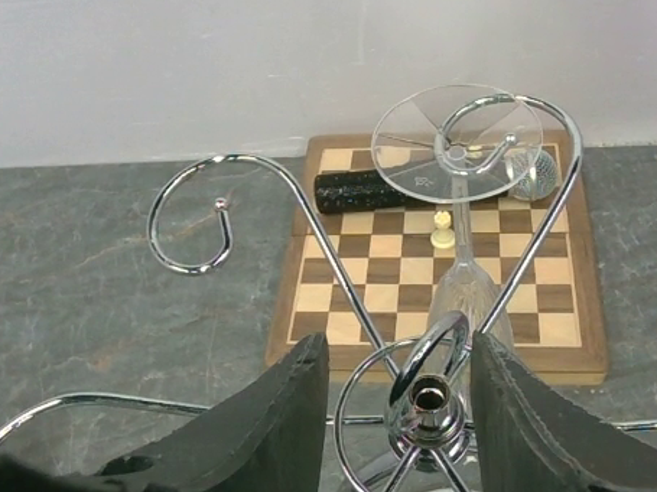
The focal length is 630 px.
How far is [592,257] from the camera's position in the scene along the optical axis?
1.789ft

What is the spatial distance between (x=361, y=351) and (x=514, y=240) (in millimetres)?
179

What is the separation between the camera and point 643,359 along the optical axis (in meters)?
0.499

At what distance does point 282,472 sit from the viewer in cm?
8.8

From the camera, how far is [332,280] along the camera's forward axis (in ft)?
1.908

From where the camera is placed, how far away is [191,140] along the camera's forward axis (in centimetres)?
74.8

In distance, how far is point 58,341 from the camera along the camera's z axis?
630 mm

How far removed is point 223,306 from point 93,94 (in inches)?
11.17

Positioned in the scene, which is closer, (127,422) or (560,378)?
(560,378)

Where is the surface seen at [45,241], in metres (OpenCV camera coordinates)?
(-0.305, -0.004, 0.721)

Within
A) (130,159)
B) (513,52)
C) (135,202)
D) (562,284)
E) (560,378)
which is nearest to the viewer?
(560,378)

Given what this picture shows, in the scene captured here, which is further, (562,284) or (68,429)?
(68,429)

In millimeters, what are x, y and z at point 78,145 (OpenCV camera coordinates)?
(-288, -117, 774)

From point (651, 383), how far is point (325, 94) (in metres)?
0.431

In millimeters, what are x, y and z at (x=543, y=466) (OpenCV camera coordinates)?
(25, 26, 69)

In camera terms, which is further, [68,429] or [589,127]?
[589,127]

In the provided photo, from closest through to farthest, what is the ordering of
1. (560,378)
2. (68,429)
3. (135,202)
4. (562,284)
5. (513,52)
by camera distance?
(560,378) < (562,284) < (68,429) < (513,52) < (135,202)

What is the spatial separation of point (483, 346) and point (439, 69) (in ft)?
1.824

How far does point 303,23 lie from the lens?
0.616 metres

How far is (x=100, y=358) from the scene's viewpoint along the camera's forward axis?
1.998 feet

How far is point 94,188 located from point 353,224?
32.9cm

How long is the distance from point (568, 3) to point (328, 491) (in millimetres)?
481

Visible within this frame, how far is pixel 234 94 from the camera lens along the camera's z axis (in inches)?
27.25
